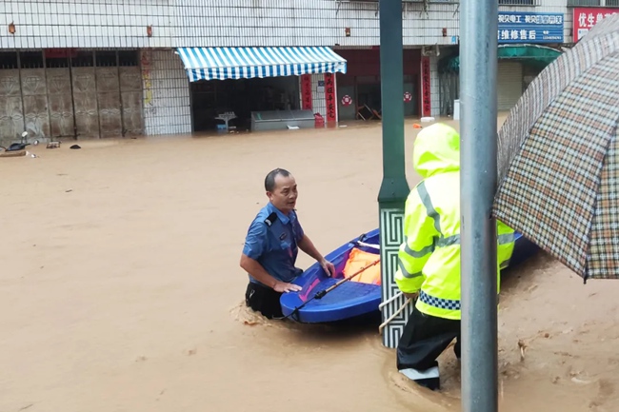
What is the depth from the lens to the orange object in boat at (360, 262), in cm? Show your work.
Opposite edges: (343, 271), (380, 271)
Physical size parallel to the image plane ≈ 27.6 cm
Apparent size = 380 − 343 = 37 px
Focal length ≈ 710 px
Depth = focal length × physical size / apparent size = 710 × 27.6 / 37 = 529.6 cm
